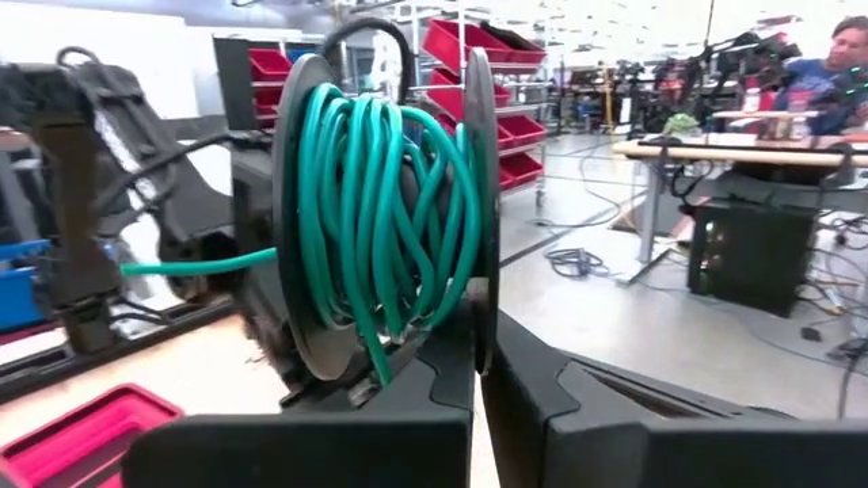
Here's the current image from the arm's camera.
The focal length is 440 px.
1. Which way should I jog the tool to line it up with the spool @ (x=327, y=346), left or right?
left
2. by how far is the spool @ (x=327, y=346) above or below the gripper axis in the wrist cam image
Report lengths in centimetres. Count down as positive.
+0.3
